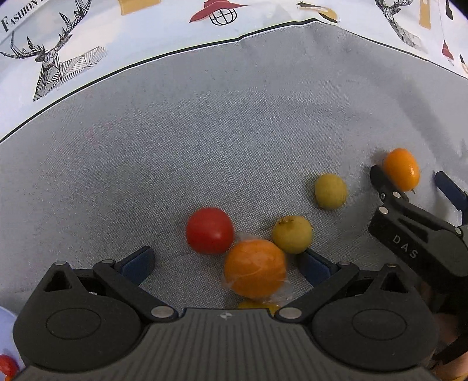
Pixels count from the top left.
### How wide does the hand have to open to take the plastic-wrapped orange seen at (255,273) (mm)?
37 mm

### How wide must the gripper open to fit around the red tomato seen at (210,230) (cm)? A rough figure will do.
I'd put it at 3 cm.

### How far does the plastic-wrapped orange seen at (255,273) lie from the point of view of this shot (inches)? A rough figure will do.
It's roughly 4 in from the lens.

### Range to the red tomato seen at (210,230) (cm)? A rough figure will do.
Approximately 13 cm.

